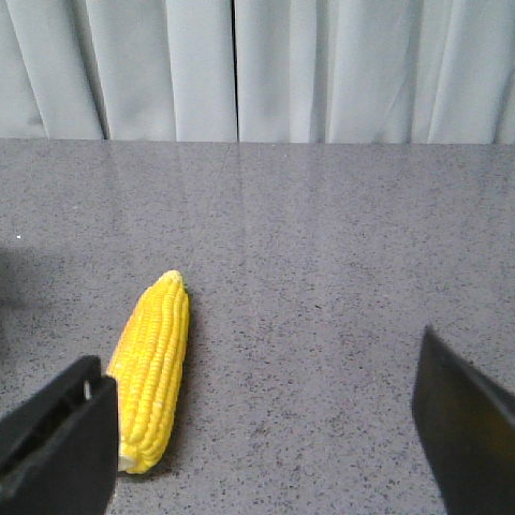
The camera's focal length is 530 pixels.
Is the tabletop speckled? Yes, it is
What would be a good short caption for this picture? A lone ear of corn on a grey table
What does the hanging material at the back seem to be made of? It seems to be made of pale fabric, like a curtain.
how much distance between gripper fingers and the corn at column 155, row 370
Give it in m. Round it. ~0.24 meters
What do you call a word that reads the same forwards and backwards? A word that reads the same both ways is called a palindrome.
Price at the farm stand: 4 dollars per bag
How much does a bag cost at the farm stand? 4 dollars
